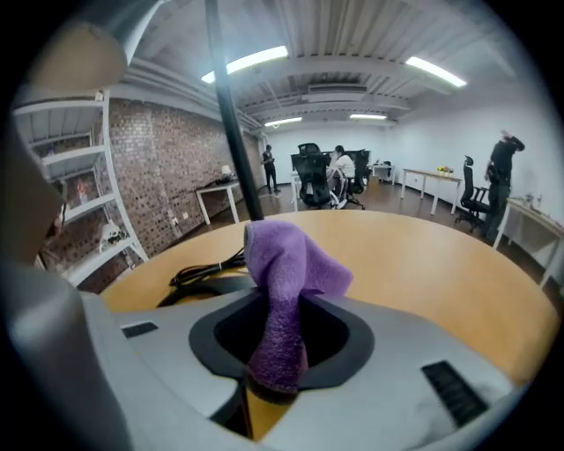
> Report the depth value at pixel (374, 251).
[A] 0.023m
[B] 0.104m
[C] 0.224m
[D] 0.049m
C
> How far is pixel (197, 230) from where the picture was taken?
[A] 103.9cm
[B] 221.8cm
B
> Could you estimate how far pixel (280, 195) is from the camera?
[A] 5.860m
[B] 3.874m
B
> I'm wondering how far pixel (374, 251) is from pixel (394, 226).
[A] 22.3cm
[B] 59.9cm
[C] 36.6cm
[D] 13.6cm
D
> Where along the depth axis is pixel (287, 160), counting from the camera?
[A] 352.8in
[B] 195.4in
B
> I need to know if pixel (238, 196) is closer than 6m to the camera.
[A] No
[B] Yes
B
